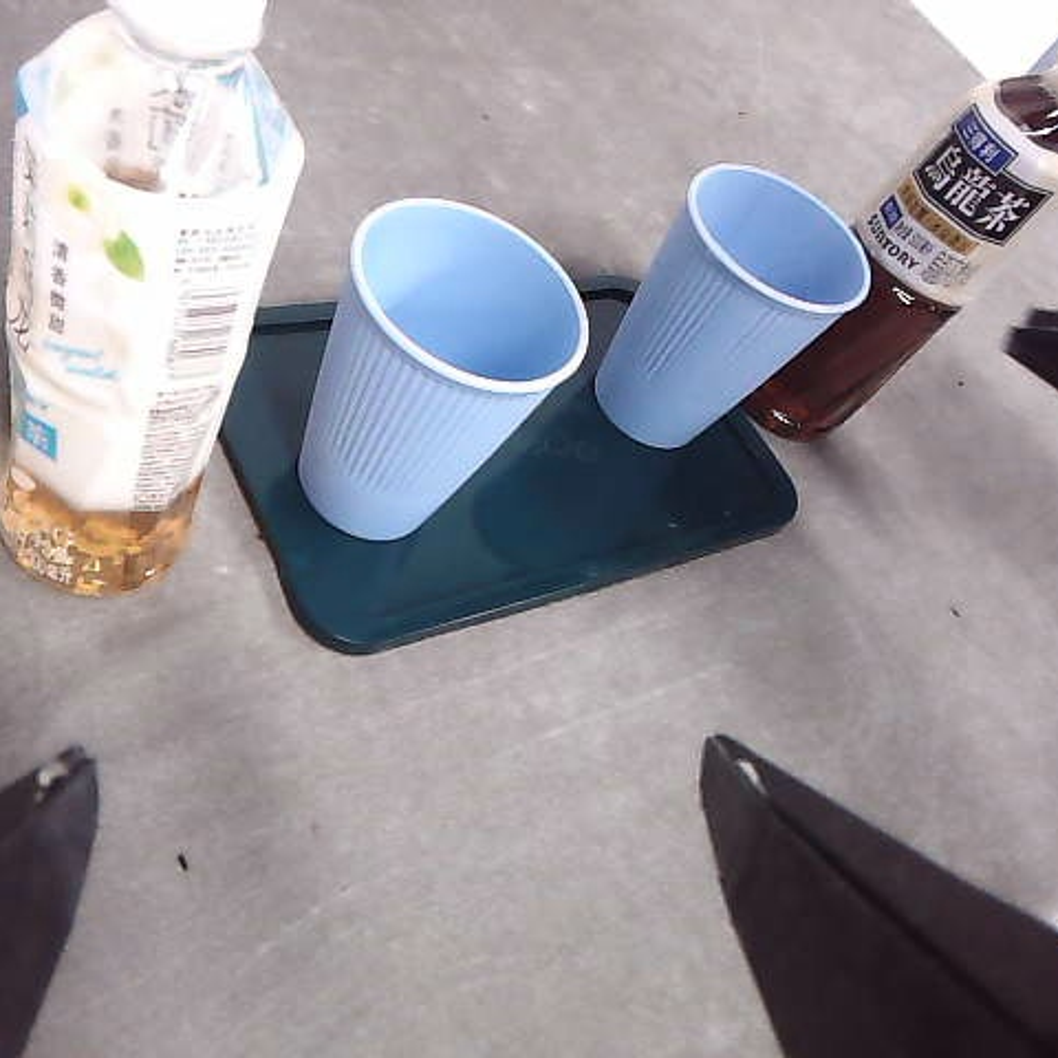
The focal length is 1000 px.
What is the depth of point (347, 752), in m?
0.344
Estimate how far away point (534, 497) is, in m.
0.434
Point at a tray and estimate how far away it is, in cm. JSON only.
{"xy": [563, 532], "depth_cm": 42.8}
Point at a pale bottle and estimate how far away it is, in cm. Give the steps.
Location: (139, 289)
Endpoints: (5, 288), (256, 302)
Size in the image = sqrt((256 - 5)**2 + (302 - 288)**2) = 251 px
True size ~ 6.3 cm
Distance from the camera = focal length * true size / size in the image = 1000 * 6.3 / 251 = 25.1 cm
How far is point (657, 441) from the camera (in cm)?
47.4
